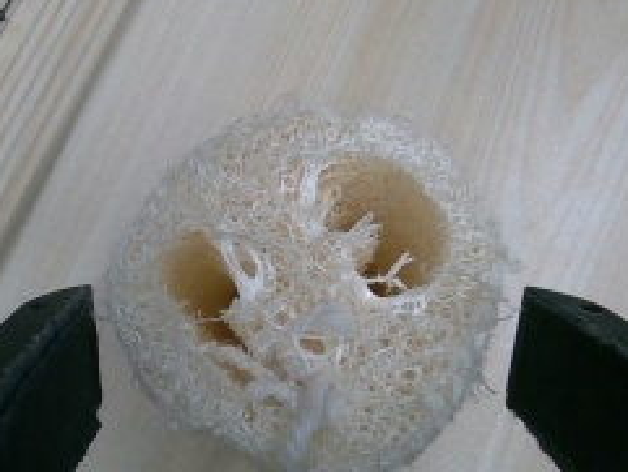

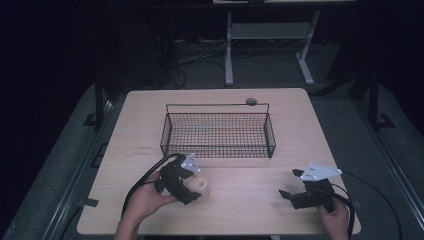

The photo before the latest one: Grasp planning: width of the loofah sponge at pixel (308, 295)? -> approximately 2.3 inches
